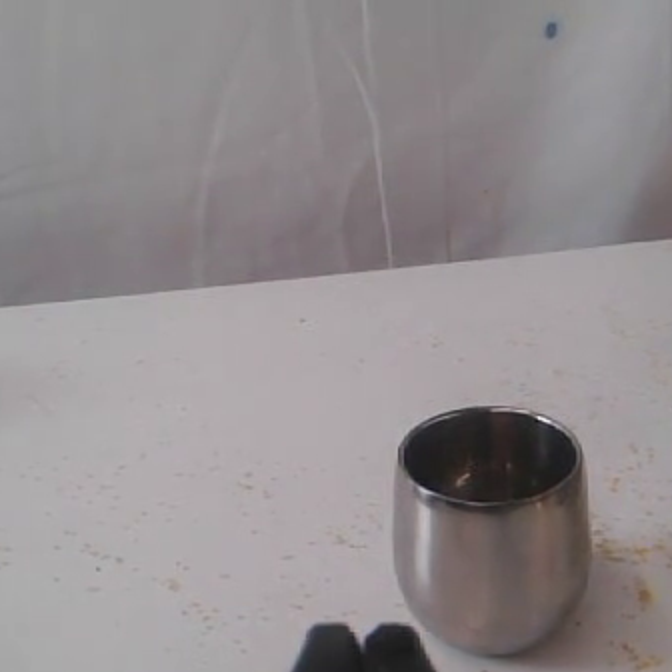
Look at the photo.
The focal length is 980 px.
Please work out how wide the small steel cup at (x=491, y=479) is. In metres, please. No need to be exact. I'd estimate 0.07 metres.
